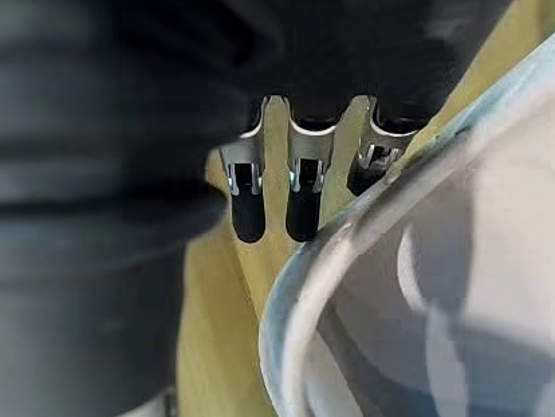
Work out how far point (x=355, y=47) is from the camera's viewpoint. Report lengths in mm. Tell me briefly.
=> That's 64 mm.
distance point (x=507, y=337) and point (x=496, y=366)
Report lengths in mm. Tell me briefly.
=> 10 mm or so.
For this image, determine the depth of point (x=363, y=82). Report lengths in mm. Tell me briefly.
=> Somewhere near 74 mm.
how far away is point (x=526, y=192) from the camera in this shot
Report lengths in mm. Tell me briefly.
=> Maybe 128 mm.
